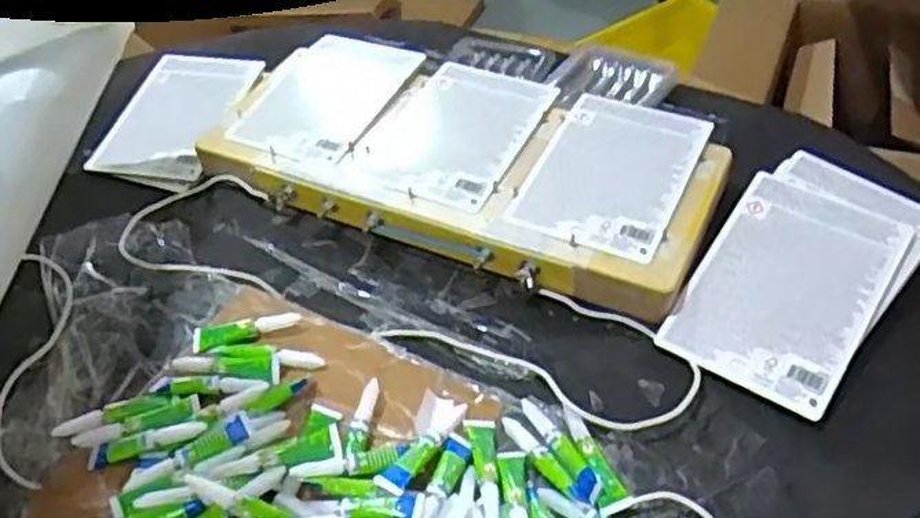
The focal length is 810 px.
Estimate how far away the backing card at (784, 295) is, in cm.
56.6
